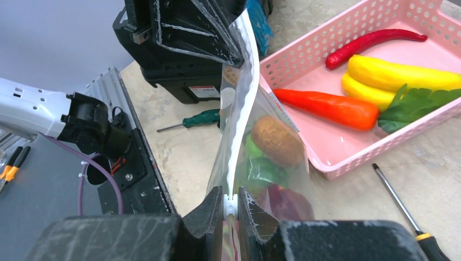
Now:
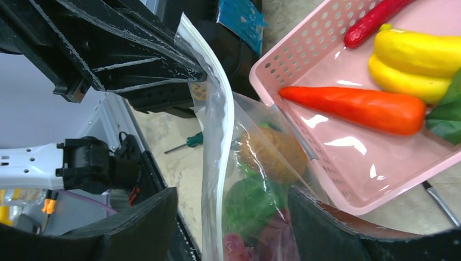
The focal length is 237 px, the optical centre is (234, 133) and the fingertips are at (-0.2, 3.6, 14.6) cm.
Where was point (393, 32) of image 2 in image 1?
[362, 56]
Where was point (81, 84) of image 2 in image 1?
[146, 31]
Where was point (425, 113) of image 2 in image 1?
[378, 116]
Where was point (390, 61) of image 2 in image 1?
[358, 76]
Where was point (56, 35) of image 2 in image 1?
out of view
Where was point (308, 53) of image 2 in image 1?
[299, 65]
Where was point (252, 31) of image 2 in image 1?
[262, 36]
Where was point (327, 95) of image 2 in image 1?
[310, 96]
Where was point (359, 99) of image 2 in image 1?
[333, 100]
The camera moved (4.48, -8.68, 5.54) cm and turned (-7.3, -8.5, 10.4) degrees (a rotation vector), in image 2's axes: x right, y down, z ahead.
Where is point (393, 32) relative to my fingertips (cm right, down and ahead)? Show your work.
Same point in image 1: (362, 56)
Lens distortion: small
With the camera's turn undone = (362, 56) rotated by (7.3, 8.5, -10.4) degrees = (399, -18)
Shift in y = -18 - 32 = -50 px
Pixels from centre = -18 - 133 = -151 px
Depth = (focal length * move down - pixels from centre * move ahead) / shift = (237 * (-8.68) - (-151) * 5.54) / (-50) = (-2057.16 - (-836.54)) / (-50) = -1220.62 / (-50) = 24.4 cm
Right of the camera: about 16.6 cm
Down from the camera: about -10.6 cm
Offset = (right, down, depth) - fingertips = (16.6, -10.6, 24.4) - (-0.2, 3.6, 14.6) = (16.8, -14.2, 9.8) cm
Between the fingers? no
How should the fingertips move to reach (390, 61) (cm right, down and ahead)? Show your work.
Same point in image 1: (358, 76)
Lens distortion: small
With the camera's turn undone = (358, 76) rotated by (7.3, 8.5, -10.4) degrees = (397, 7)
Shift in y = 7 - 61 = -54 px
Pixels from centre = 7 - 133 = -126 px
Depth = (focal length * move down - pixels from centre * move ahead) / shift = (237 * (-8.68) - (-126) * 5.54) / (-54) = (-2057.16 - (-698.04)) / (-54) = -1359.12 / (-54) = 25.2 cm
Right of the camera: about 16.8 cm
Down from the camera: about -7.8 cm
Offset = (right, down, depth) - fingertips = (16.8, -7.8, 25.2) - (-0.2, 3.6, 14.6) = (17.0, -11.4, 10.6) cm
Between the fingers? no
